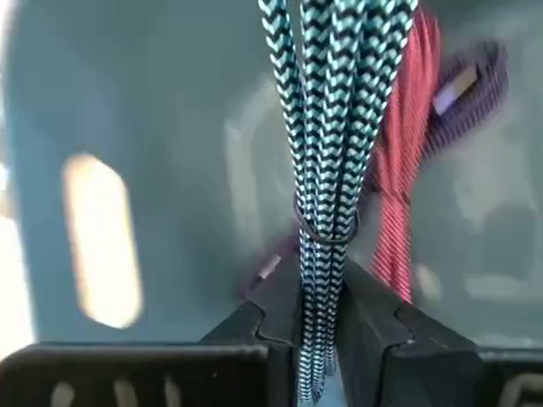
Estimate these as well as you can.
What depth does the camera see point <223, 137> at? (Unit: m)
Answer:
I'd say 0.212 metres.
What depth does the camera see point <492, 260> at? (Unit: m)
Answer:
I'd say 0.171 metres.
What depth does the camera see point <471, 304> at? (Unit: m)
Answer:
I'd say 0.175 metres.
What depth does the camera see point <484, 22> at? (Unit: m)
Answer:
I'd say 0.166 metres.
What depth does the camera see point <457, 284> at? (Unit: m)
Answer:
I'd say 0.177 metres.
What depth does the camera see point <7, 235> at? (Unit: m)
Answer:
I'd say 0.293 metres.
